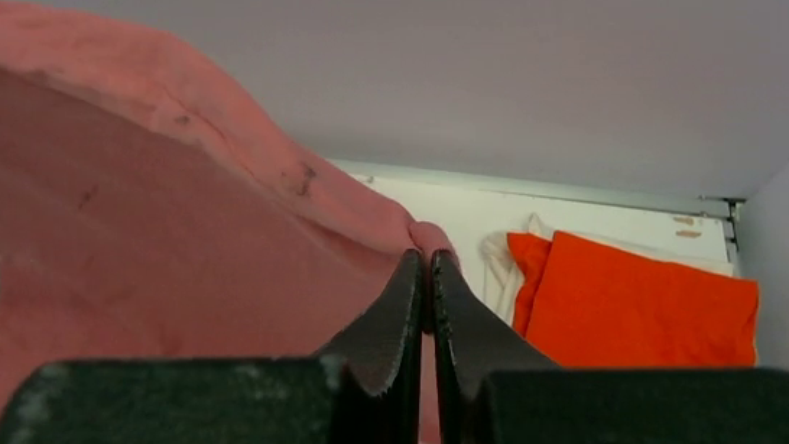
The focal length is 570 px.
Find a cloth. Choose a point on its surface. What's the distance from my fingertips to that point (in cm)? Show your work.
Where the fingertips would meet: pixel (429, 246), depth: about 14.9 cm
Cloth: pixel (598, 305), depth: about 58.9 cm
Ahead = object depth - fingertip depth = 58.9 - 14.9 = 44.0 cm
Right of the fingertips: about 17.2 cm
Down from the fingertips: about 11.5 cm
Total distance = sqrt(ahead^2 + right^2 + down^2) = sqrt(44.0^2 + 17.2^2 + 11.5^2) = 48.6 cm
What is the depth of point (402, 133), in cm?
69.2
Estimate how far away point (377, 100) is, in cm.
64.2
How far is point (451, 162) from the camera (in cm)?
73.1
